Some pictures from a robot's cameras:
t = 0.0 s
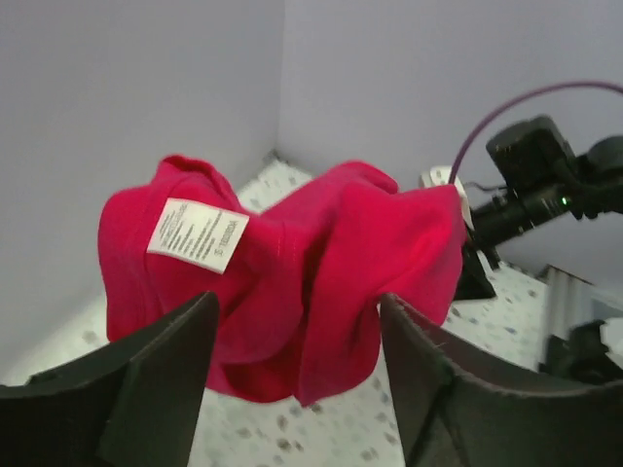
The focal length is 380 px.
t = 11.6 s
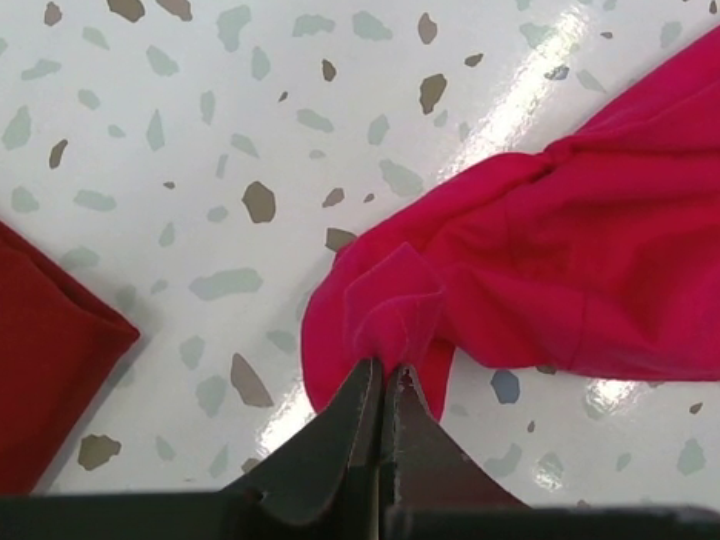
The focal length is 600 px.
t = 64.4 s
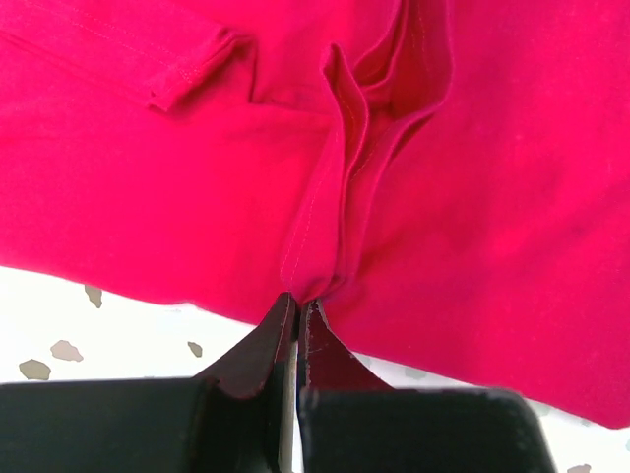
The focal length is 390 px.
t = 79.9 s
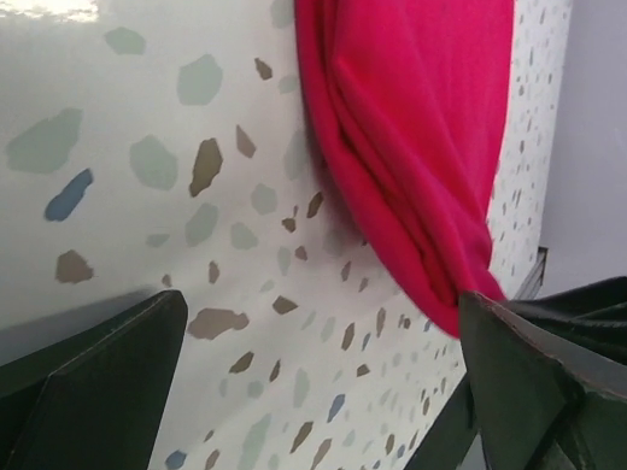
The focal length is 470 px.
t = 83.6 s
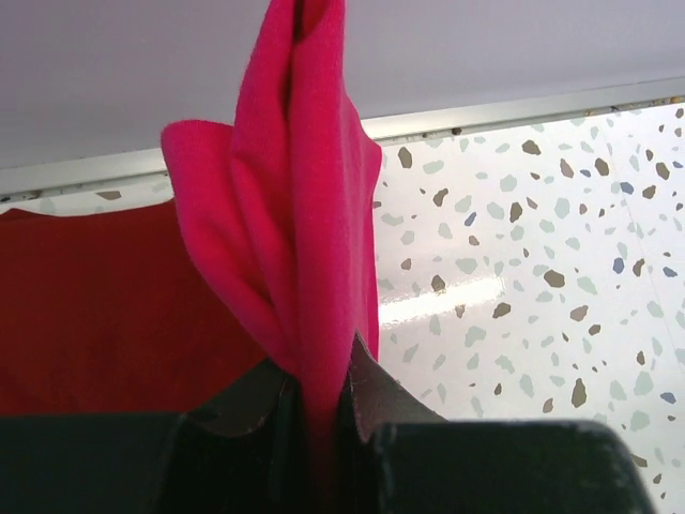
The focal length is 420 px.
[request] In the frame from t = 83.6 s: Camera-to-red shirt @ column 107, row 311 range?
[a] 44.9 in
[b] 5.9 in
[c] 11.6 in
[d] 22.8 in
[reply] c
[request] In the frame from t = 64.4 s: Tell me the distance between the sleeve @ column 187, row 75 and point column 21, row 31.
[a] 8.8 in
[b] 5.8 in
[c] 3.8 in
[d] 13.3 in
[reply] c
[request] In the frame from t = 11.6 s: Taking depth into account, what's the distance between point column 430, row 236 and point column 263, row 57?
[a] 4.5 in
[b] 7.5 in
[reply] a
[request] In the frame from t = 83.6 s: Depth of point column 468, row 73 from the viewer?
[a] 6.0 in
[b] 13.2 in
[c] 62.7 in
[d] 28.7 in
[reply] b
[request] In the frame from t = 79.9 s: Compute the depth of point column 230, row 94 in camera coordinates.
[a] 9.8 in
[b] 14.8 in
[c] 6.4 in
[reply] c
